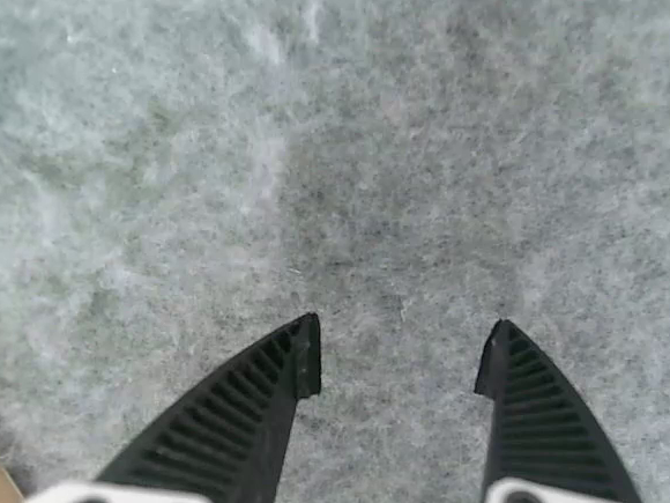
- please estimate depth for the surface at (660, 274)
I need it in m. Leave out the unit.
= 0.134
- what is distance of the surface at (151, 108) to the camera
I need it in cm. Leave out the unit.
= 13.2
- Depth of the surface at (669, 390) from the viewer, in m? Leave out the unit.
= 0.139
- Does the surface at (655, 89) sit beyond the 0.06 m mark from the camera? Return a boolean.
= true
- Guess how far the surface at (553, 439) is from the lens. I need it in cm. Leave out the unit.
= 8.7
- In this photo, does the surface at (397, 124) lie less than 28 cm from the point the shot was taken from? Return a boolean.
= true
